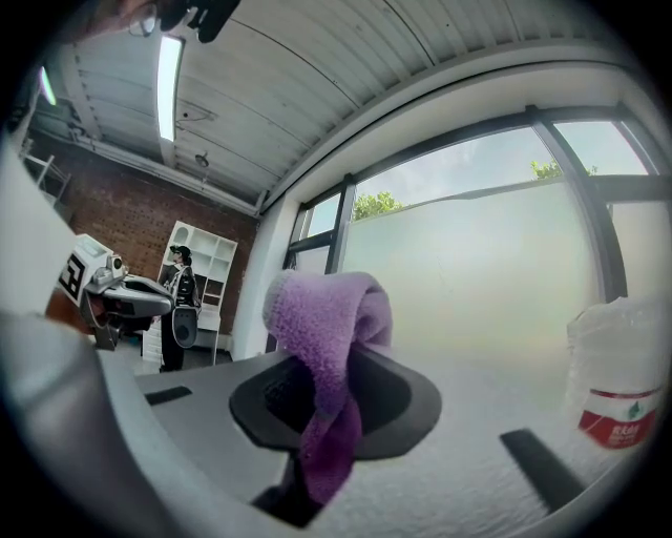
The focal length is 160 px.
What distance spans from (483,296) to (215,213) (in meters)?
3.539

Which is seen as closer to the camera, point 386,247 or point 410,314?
point 410,314

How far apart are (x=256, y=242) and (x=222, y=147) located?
1583 millimetres

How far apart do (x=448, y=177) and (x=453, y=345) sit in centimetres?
104.8

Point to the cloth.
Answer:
(321, 336)

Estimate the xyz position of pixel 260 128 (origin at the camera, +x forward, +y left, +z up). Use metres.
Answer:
(1.344, 0.858, 1.536)

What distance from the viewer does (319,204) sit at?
2.099 m

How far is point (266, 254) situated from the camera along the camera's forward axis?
193.8 centimetres

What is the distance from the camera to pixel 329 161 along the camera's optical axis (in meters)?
1.415

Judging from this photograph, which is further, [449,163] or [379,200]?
[379,200]

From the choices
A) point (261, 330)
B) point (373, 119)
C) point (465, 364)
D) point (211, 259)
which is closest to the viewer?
point (465, 364)

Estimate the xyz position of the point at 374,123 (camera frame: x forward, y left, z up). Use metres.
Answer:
(1.030, -0.302, 1.172)

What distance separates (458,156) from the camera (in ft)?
2.748

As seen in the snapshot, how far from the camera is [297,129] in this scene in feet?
4.480

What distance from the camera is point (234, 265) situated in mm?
2585

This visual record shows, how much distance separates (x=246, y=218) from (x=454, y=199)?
3.174 metres

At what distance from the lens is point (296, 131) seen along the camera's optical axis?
4.561 ft

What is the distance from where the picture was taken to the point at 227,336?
7.691 ft
